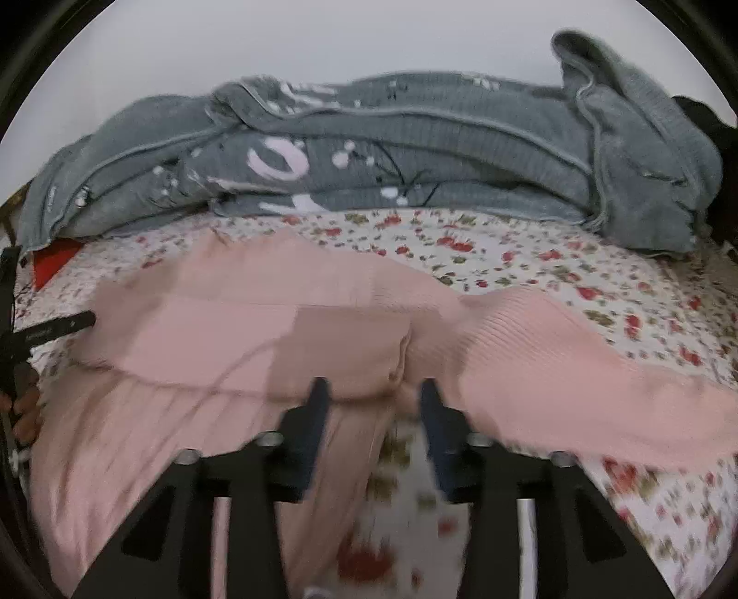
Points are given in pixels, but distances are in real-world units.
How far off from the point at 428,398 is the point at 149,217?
63.0 cm

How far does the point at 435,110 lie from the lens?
286 millimetres

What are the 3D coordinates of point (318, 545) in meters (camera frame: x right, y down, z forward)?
(-0.026, 0.106, 0.095)

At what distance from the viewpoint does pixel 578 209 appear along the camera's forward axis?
1.035 feet

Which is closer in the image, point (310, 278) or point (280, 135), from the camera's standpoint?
point (310, 278)

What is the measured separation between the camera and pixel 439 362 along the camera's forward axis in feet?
0.54

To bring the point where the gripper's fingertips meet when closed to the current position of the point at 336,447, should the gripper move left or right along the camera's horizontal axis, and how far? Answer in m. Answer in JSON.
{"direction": "left", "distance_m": 0.020}

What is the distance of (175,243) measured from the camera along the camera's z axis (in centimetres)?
37.3

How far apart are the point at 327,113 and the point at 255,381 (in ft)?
1.19

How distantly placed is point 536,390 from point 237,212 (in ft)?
1.47

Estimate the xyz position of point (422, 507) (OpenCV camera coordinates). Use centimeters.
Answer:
(2.2, 9.0, 10.8)

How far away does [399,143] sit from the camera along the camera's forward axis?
31.5cm

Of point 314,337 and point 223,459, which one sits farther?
point 314,337

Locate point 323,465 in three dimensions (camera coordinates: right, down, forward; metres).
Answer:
(-0.025, 0.076, 0.126)

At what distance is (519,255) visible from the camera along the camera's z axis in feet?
0.89

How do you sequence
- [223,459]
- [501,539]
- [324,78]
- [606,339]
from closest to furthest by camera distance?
[501,539], [223,459], [606,339], [324,78]

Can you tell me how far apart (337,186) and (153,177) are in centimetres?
36.3

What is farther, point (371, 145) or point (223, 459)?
point (371, 145)

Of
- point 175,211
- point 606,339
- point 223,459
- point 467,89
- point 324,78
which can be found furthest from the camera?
point 324,78

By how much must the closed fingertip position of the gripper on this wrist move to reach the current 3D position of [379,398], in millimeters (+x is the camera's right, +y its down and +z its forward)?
(2, 11, 25)

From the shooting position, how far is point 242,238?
34.4 centimetres

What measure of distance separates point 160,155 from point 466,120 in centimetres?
50.8

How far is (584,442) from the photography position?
118mm

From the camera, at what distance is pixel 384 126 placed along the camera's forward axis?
306mm

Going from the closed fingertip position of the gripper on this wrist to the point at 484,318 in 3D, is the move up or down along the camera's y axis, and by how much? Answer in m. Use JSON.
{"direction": "up", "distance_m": 0.034}

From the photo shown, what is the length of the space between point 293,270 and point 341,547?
23.2 centimetres

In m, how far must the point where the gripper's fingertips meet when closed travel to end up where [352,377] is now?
0.04
